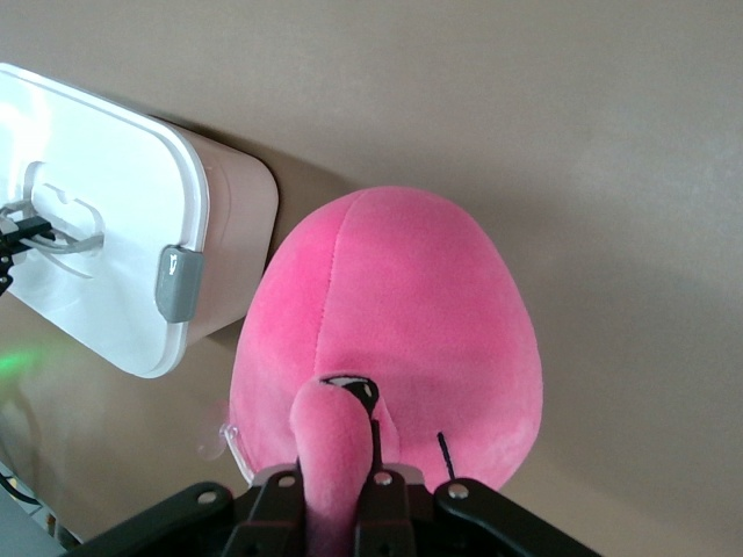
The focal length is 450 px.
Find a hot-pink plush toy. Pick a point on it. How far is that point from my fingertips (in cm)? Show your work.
Where the fingertips would meet: at (344, 443), depth: about 16.4 cm
Hot-pink plush toy: at (388, 289), depth: about 18.0 cm
Ahead = object depth - fingertip depth = 18.0 - 16.4 = 1.6 cm
Right of the fingertips: about 1.6 cm
Down from the fingertips: about -5.6 cm
Total distance = sqrt(ahead^2 + right^2 + down^2) = sqrt(1.6^2 + 1.6^2 + (-5.6)^2) = 6.0 cm
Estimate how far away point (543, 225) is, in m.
0.38
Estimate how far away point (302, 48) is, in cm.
44.8
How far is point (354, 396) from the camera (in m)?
0.13
